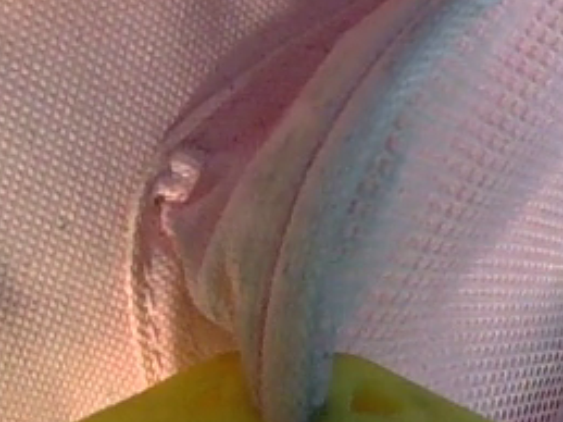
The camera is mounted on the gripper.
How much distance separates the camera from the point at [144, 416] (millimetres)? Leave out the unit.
79

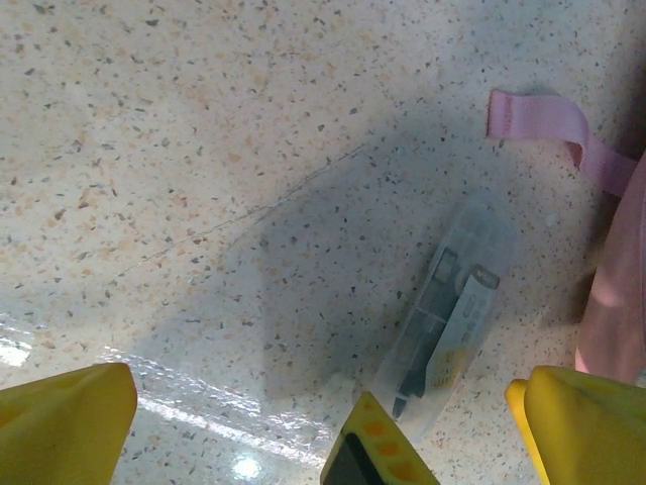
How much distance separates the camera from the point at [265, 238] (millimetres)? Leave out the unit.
179

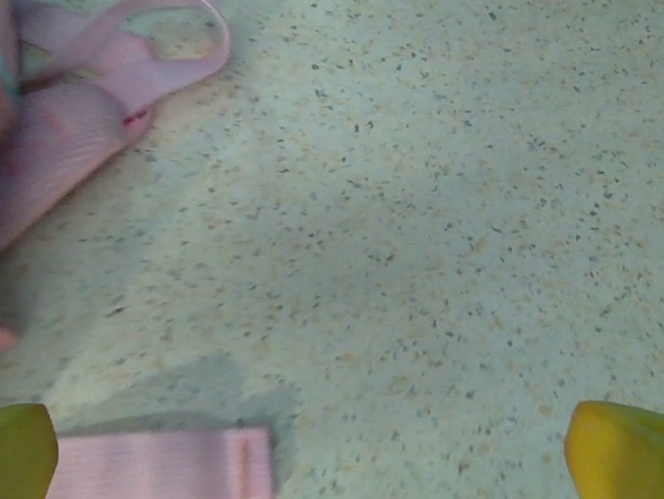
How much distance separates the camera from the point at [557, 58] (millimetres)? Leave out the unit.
266

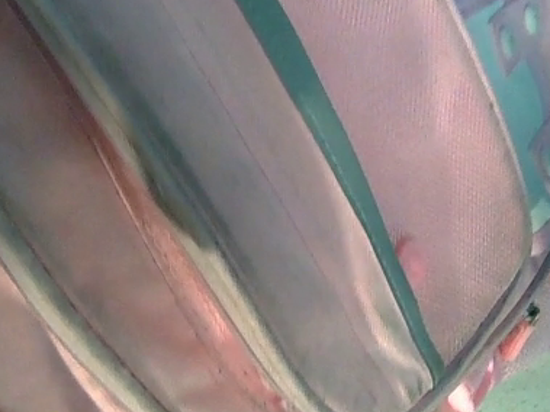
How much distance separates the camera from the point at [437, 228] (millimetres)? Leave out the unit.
213

